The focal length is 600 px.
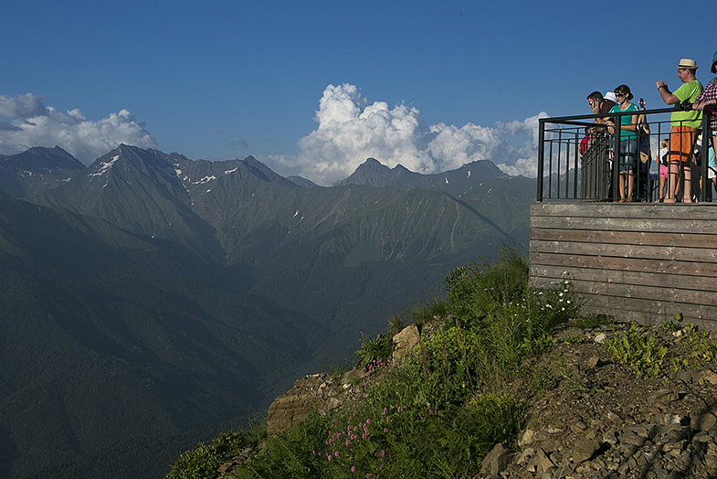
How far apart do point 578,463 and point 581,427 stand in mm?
562

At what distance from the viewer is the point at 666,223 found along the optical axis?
8054 millimetres

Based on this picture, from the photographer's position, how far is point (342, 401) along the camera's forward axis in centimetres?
998

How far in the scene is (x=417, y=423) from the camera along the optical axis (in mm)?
6350

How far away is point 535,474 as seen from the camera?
4773 millimetres

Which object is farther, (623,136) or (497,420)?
(623,136)

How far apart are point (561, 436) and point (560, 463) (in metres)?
0.46

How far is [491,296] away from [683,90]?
4.10 m

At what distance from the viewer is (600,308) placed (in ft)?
28.3

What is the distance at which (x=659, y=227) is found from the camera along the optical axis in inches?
319

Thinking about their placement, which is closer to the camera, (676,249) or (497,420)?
(497,420)

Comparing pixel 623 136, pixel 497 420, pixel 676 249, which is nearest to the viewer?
pixel 497 420

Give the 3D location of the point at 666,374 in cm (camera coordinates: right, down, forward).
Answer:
(331, 145, 644)

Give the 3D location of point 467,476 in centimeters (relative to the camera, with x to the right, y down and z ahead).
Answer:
(98, 212, 539)

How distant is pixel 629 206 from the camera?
8.40 m

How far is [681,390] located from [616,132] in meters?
4.35

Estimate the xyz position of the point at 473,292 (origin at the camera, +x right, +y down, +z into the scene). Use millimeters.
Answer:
(1890, 877, 9871)

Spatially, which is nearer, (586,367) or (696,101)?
(586,367)

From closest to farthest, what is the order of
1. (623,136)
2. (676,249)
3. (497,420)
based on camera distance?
(497,420)
(676,249)
(623,136)

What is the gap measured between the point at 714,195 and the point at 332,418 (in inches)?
265

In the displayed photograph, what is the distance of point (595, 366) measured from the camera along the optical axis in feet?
22.1

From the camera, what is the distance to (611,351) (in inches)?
280

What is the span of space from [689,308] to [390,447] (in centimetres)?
449
